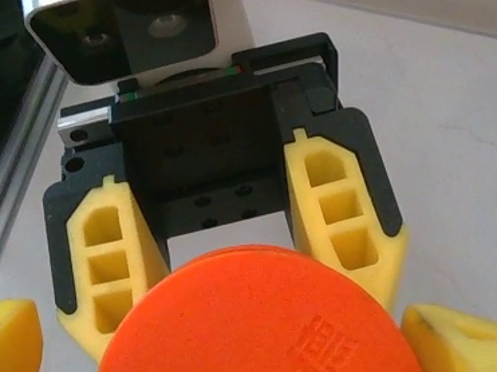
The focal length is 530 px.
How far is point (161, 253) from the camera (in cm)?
18.1
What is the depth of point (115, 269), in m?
0.146
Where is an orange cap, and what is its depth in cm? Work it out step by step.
Pixel: (256, 356)
Opposite edges: (105, 353), (411, 353)
Size in pixels = 411 - 105 = 306 px
Physical size ≈ 4.6 cm
Distance from the camera = focal length · physical size / size in pixels = 530 · 4.6 / 306 = 8.0 cm
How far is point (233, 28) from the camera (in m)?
0.167
